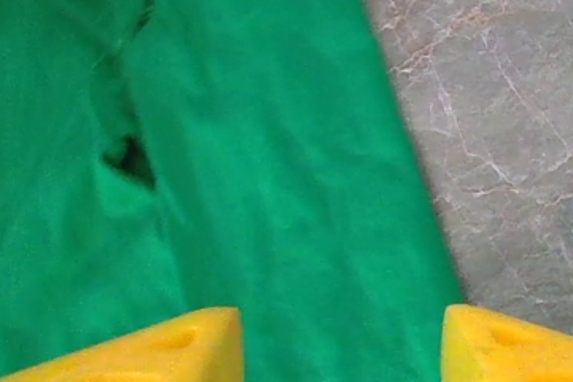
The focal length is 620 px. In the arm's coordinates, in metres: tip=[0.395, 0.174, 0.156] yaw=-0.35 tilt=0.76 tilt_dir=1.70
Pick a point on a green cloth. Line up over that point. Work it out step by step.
Green cloth: pixel (175, 134)
Going straight down, the gripper lands at: (499, 276)
Offset right in the image ≈ -0.134 m
Offset up in the image ≈ 0.057 m
Image right, in the arm's axes = (cos(yaw), sin(yaw)) = (cos(-0.35), sin(-0.35)) = (0.939, -0.343)
Image up, in the arm's axes = (-sin(yaw), cos(yaw)) = (0.343, 0.939)
Move = offset right × image right + offset up × image up = -0.134 × (0.939, -0.343) + 0.057 × (0.343, 0.939) = (-0.106, 0.099) m
Target = tip + move = (0.395, 0.174) + (-0.106, 0.099) = (0.289, 0.273) m
Length of the move = √((-0.106)² + 0.099²) = 0.145 m
Lined up to begin with (within 0.02 m)? 0.145 ≥ 0.02, so no
